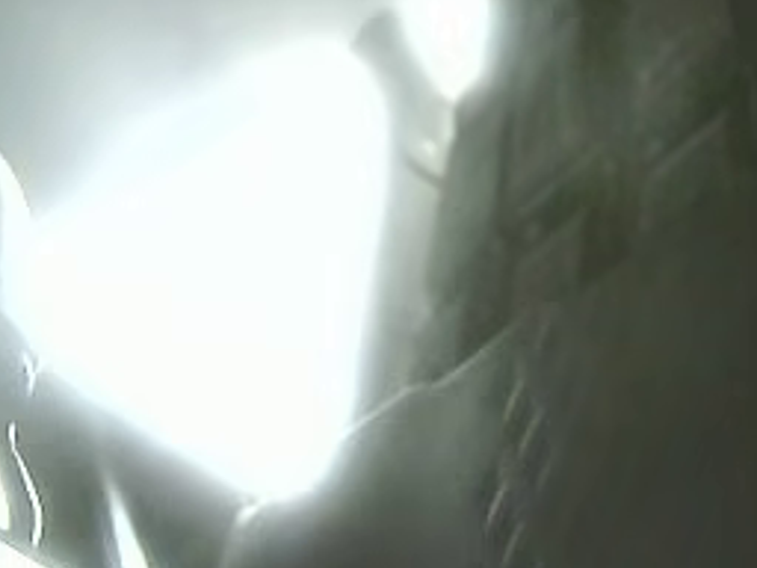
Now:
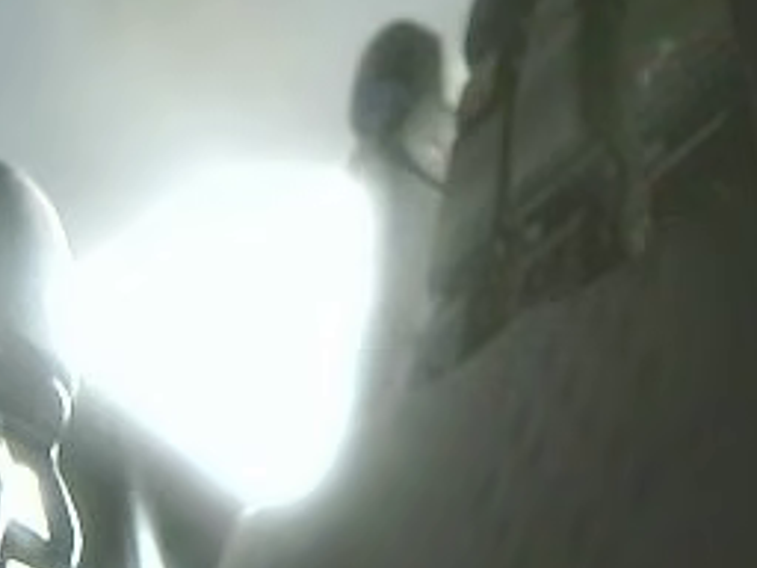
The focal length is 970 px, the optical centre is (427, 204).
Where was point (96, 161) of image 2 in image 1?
[13, 138]
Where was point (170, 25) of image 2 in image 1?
out of view
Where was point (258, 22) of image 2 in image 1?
out of view
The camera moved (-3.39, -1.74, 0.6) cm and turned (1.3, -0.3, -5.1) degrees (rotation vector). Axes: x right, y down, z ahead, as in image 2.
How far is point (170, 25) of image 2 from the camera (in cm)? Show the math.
In image 1: out of view, so can't triangulate
Estimated depth ≈ 38.5 cm
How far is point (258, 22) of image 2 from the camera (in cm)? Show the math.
In image 1: out of view, so can't triangulate
Estimated depth ≈ 36.7 cm
